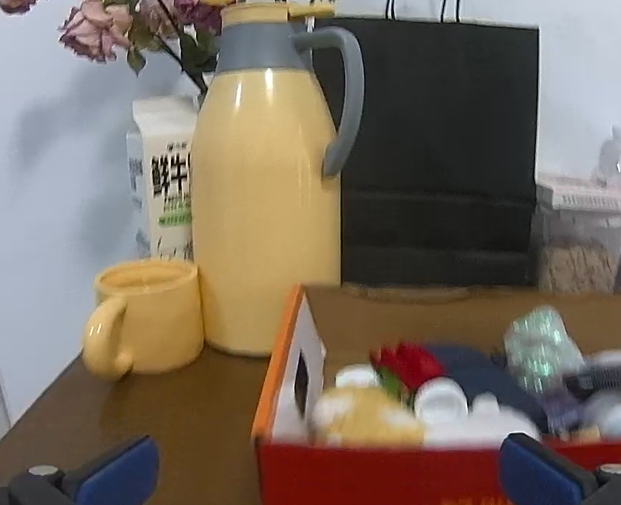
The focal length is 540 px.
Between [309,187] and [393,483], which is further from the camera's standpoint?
[309,187]

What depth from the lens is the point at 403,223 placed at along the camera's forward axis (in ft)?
1.937

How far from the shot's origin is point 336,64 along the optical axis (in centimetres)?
56.2

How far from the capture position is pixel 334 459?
0.224 metres

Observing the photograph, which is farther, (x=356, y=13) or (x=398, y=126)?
(x=356, y=13)

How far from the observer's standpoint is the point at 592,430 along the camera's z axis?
28.6 centimetres

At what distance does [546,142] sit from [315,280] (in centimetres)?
40.6

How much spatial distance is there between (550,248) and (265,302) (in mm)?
337

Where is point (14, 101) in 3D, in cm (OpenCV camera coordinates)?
(-44.4, -23.7, 69.5)

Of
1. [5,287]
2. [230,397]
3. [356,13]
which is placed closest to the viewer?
[230,397]

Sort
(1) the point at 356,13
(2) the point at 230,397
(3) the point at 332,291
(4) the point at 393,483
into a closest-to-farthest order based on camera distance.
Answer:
(4) the point at 393,483 → (2) the point at 230,397 → (3) the point at 332,291 → (1) the point at 356,13

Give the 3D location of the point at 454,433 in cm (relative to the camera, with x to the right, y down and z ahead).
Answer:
(7.4, 9.2, 25.8)

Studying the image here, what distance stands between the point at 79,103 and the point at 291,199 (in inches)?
17.00

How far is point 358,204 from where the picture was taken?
0.591 m

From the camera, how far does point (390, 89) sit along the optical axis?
0.565m

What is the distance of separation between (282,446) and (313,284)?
226 millimetres

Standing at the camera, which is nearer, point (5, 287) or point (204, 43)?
point (204, 43)

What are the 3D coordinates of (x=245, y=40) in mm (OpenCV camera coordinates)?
(-57, -185, 436)

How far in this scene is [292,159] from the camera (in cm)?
44.0

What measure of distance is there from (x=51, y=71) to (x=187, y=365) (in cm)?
50.8

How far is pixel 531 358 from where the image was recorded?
367mm

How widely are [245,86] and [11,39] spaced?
497 mm

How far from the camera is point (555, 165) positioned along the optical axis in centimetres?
66.9
